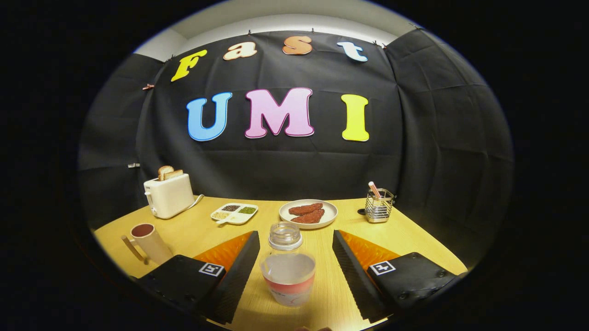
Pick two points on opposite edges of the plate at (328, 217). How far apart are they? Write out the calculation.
Actual size ≈ 19.6 cm
Opposite edges: (279, 214), (337, 214)
Size in the image = 337 − 279 = 58 px
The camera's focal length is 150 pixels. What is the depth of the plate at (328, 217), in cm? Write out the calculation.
Distance from the camera = focal length × actual size / size in the image = 150 × 19.6 / 58 = 50.7 cm
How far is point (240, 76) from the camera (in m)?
0.65
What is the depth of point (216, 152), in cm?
72.2
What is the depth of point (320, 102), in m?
0.68
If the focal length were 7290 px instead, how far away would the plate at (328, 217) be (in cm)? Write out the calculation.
Distance from the camera = focal length × actual size / size in the image = 7290 × 19.6 / 58 = 2463.5 cm
